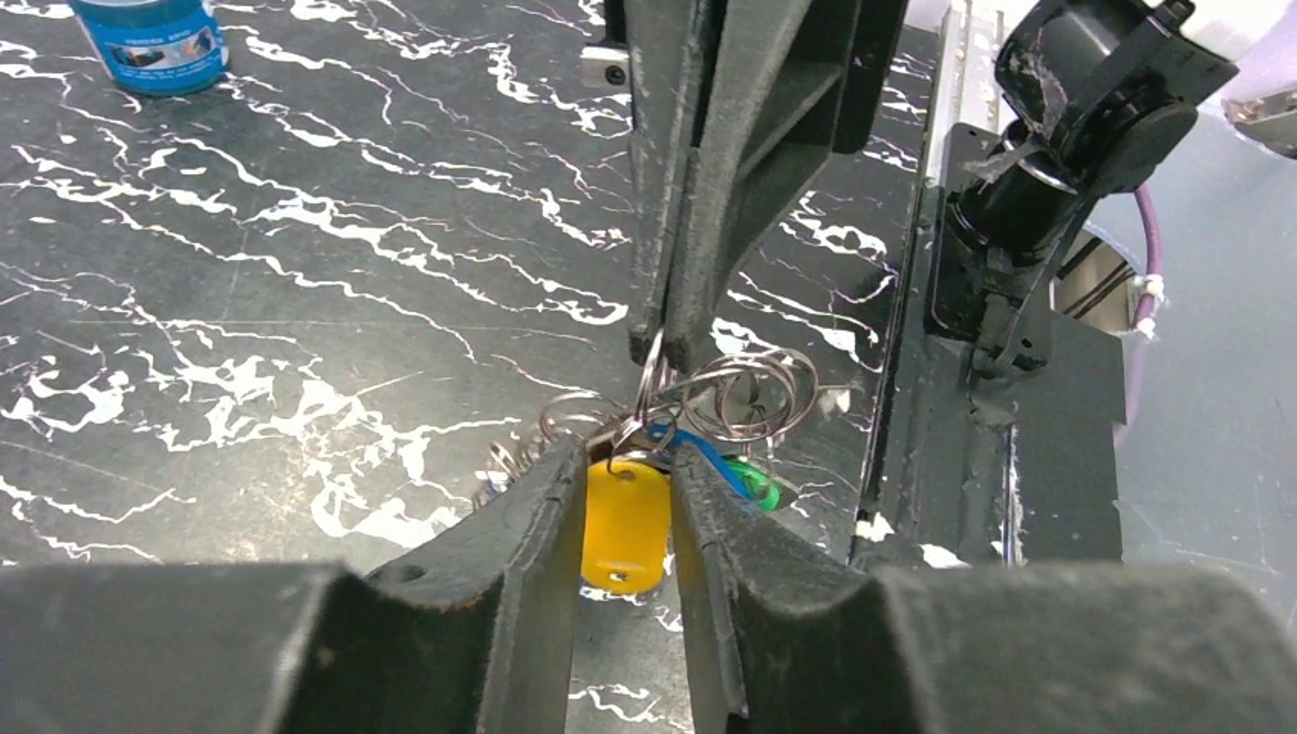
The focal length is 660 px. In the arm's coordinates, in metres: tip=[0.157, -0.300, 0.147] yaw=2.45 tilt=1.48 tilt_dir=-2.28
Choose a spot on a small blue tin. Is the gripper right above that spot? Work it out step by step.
Small blue tin: at (155, 37)
Going straight down, the gripper lands at: (625, 451)
Error right in the picture ~ -0.242 m
Error up in the picture ~ 0.273 m
Picture right, in the arm's axes = (cos(yaw), sin(yaw)) = (cos(2.45), sin(2.45)) = (-0.770, 0.638)
Picture up, in the arm's axes = (-sin(yaw), cos(yaw)) = (-0.638, -0.770)
Move = error right * picture right + error up * picture up = -0.242 * (-0.770, 0.638) + 0.273 * (-0.638, -0.770) = (0.012, -0.365) m
New position = tip + move = (0.157, -0.300) + (0.012, -0.365) = (0.169, -0.665) m
Distance to move = sqrt(0.012**2 + (-0.365)**2) = 0.365 m
Lined up (within 0.02 m)? 0.365 >= 0.02, so no
